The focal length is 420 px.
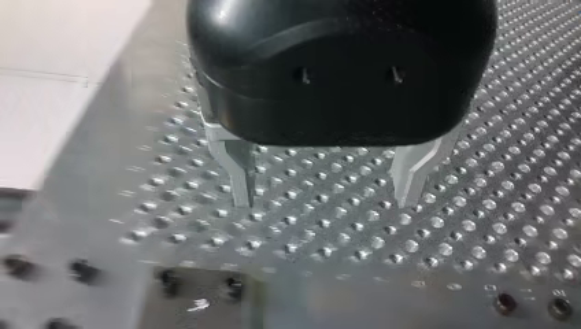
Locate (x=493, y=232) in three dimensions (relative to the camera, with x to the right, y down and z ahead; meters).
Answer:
(0.121, 0.034, 0.255)

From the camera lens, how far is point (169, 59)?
1.138 ft

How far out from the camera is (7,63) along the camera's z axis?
4.514 ft

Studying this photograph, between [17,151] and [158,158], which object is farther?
[17,151]

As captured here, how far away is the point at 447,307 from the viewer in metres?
0.215

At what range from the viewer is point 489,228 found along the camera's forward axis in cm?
25.7

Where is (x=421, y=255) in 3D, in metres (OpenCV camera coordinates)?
(0.071, 0.044, 0.235)

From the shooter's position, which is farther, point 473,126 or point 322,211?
point 473,126

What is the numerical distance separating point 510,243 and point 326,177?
11.7cm

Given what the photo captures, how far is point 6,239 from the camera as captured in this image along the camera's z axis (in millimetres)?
209

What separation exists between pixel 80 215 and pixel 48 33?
134.4 centimetres

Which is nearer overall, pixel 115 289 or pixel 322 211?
pixel 115 289

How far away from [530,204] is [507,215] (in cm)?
2.3

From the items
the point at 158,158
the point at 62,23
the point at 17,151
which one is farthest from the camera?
the point at 62,23

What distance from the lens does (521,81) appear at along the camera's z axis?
396 millimetres

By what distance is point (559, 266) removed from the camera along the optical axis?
243 millimetres

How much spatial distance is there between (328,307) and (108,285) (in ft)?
0.347

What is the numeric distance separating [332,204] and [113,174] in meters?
0.132

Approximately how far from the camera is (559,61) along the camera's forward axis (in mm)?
440

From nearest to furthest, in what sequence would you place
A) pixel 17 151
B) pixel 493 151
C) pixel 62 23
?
1. pixel 493 151
2. pixel 17 151
3. pixel 62 23

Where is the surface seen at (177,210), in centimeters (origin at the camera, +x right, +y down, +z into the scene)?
(-6.7, 1.9, 23.6)

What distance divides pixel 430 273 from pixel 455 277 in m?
0.014

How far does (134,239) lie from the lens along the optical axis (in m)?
0.219
